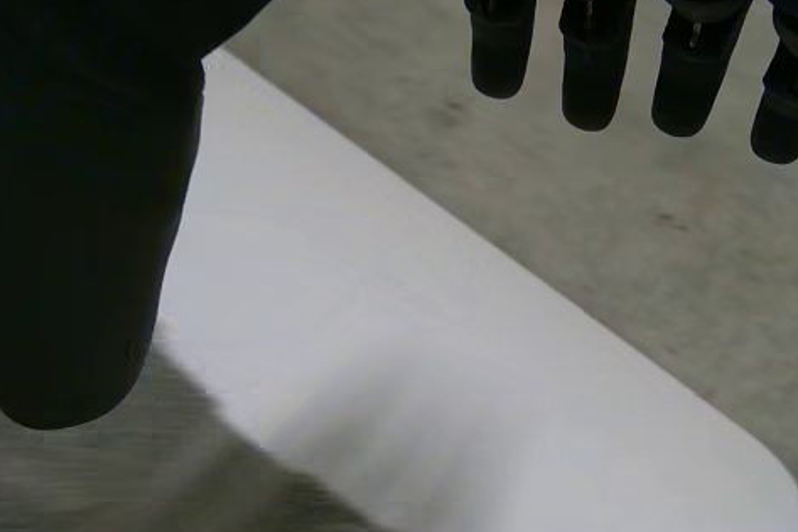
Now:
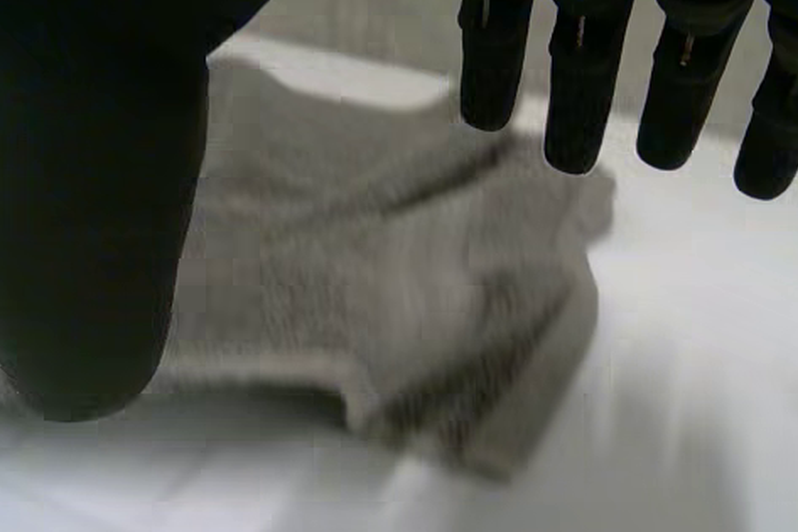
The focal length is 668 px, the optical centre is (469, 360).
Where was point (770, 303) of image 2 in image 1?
[504, 494]
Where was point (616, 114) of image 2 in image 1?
[466, 216]
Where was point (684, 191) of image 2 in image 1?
[486, 333]
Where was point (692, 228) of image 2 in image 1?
[473, 382]
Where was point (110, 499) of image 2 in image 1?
out of view
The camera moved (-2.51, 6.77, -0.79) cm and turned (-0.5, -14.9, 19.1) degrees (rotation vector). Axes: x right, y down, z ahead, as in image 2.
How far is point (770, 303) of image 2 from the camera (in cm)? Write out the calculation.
Match in image 1: (504, 494)
Lens distortion: small
With the camera's turn undone = (504, 494) rotated by (0.5, 14.9, -19.1) degrees = (726, 446)
Disparity in y = 446 − 303 = 143 px
Pixels from centre = 446 − 360 = 86 px
Depth = (focal length × move down − pixels from centre × move ahead) ÷ disparity = (668 × 6.77 − 86 × (-0.79)) ÷ 143 = (4522.36 − (-67.94)) ÷ 143 = 4590.3 ÷ 143 = 32.1 cm
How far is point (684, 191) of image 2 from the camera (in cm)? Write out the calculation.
Match in image 1: (486, 333)
Lens distortion: small
With the camera's turn undone = (486, 333) rotated by (0.5, 14.9, -19.1) degrees = (650, 292)
Disparity in y = 292 − 191 = 101 px
Pixels from centre = 292 − 360 = -68 px
Depth = (focal length × move down − pixels from centre × move ahead) ÷ disparity = (668 × 6.77 − (-68) × (-0.79)) ÷ 101 = (4522.36 − 53.72) ÷ 101 = 4468.64 ÷ 101 = 44.2 cm
